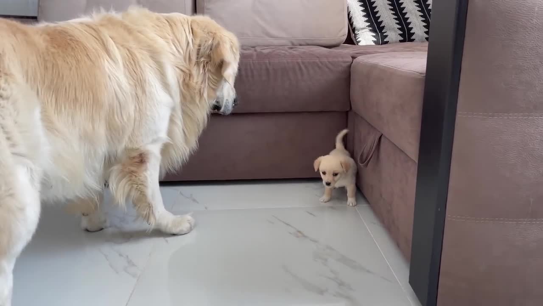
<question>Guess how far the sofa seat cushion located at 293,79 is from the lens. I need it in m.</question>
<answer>1.74 meters.</answer>
